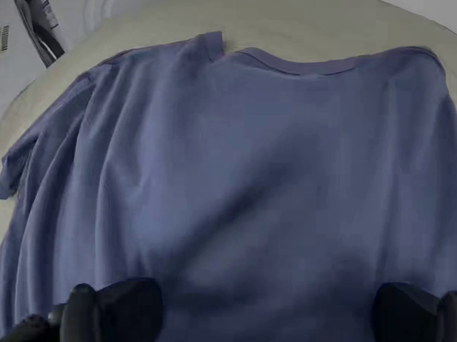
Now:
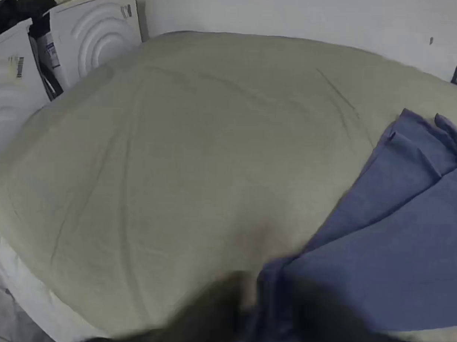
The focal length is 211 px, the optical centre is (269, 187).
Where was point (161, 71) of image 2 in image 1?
[185, 18]
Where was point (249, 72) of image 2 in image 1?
[342, 32]
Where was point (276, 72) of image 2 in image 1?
[384, 42]
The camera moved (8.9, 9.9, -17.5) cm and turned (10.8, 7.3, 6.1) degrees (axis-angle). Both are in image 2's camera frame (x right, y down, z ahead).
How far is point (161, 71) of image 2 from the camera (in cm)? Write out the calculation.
In image 1: (185, 18)
Lens distortion: too large to triangulate
Estimated depth ≈ 44.1 cm
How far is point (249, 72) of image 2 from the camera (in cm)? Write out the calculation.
In image 1: (342, 32)
Lens distortion: too large to triangulate
Estimated depth ≈ 43.0 cm
